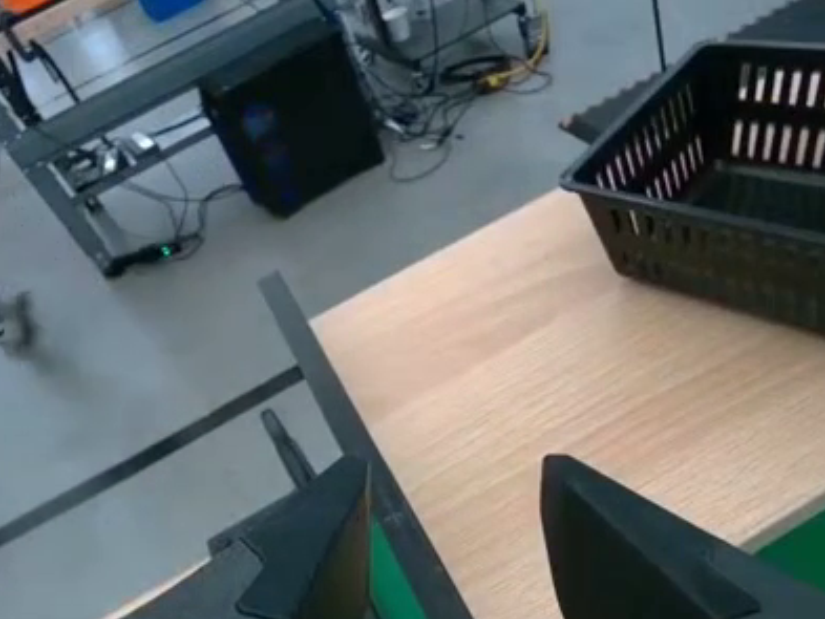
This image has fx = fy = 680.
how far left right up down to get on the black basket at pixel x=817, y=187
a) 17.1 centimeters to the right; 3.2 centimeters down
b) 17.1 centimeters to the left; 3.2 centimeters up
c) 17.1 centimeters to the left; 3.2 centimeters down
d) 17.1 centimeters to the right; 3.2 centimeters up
d)

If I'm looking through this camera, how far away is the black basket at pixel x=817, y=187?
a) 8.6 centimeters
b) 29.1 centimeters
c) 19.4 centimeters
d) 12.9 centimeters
b)

